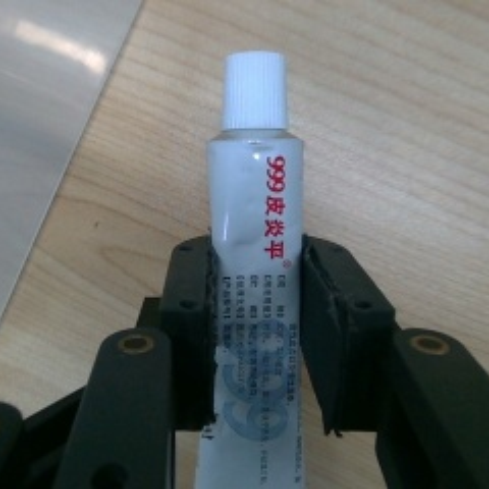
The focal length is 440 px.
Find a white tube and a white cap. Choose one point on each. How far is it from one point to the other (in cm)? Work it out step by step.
White tube: at (251, 457), depth ≈ 9.1 cm
White cap: at (253, 94), depth ≈ 9.0 cm
Offset in the image plane ≈ 7.4 cm
Depth offset = 9.1 − 9.0 = 0.1 cm
Total distance = √(offset in the image plane² + depth offset²) = √(7.4² + 0.1²) = 7.4 cm
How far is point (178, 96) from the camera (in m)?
0.135
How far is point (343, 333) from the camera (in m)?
0.073
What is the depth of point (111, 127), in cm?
13.7
